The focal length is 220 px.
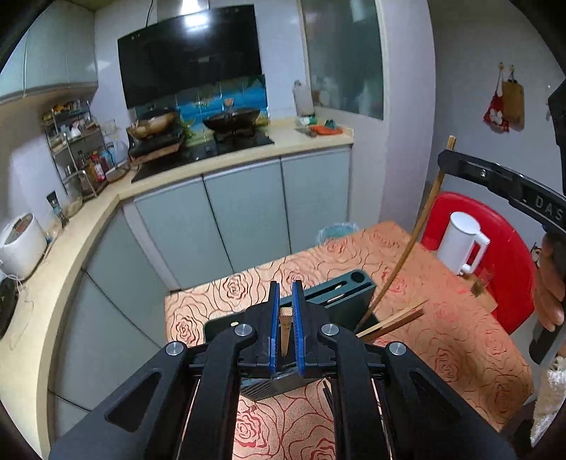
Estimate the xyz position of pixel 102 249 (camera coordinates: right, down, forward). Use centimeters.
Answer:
(-68.6, 5.5, 62.1)

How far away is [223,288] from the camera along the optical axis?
46.7cm

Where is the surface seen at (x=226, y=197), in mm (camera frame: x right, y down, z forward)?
(-261, -174, 996)

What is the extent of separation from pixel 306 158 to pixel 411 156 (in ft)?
1.65

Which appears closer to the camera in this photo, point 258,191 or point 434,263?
point 434,263

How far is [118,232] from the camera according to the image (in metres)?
0.77

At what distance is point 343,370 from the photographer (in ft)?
0.18

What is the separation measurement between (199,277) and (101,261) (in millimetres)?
681

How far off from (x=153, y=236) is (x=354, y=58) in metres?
1.31

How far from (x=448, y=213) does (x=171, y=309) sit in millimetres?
1042

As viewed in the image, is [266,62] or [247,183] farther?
[266,62]

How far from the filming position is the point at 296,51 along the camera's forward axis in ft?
3.52

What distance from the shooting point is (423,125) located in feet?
2.43

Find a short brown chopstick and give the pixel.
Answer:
(285, 331)

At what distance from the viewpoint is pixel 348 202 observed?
1.23 meters

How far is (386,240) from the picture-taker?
1.751ft

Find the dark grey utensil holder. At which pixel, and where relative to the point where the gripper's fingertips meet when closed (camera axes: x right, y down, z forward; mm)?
(340, 294), offset (67, 34, 110)

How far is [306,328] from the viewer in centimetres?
8.1

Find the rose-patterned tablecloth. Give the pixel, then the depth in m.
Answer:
(442, 318), 0.332 m

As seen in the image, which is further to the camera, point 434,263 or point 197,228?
point 197,228
